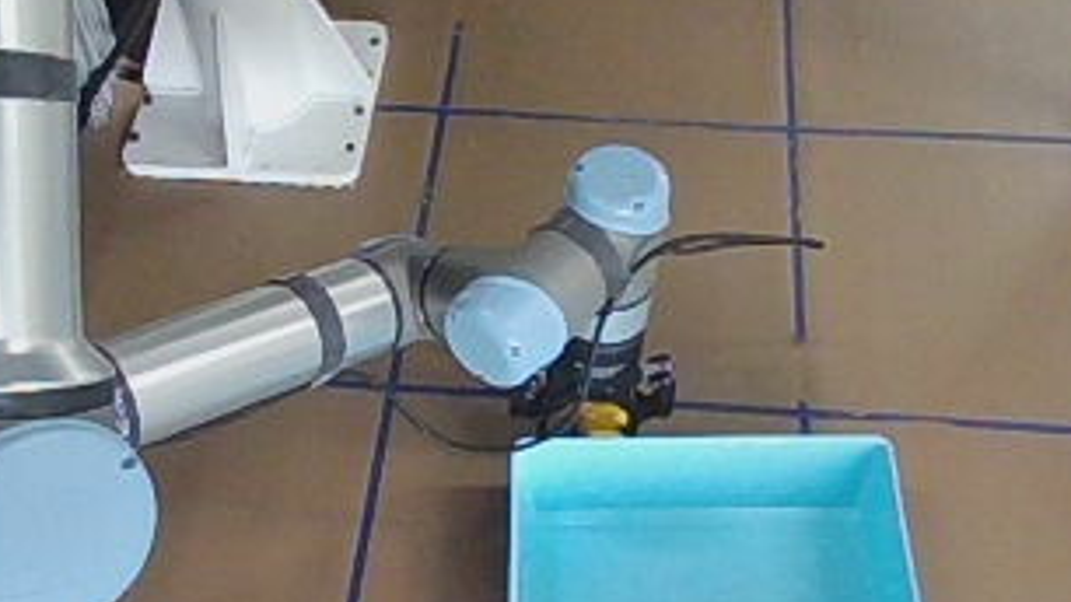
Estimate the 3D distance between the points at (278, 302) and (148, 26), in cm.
70.1
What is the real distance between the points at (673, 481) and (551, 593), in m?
0.147
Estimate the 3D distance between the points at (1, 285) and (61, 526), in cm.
11.8
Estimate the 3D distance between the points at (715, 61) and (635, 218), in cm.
69.3
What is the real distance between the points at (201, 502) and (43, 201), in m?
0.594
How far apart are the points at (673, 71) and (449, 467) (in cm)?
60.7
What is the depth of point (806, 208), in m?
1.398
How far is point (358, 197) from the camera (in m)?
1.397
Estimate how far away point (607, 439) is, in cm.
110.8
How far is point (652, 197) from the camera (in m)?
0.916
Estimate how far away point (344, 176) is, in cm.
141.3
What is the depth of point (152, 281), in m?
1.334
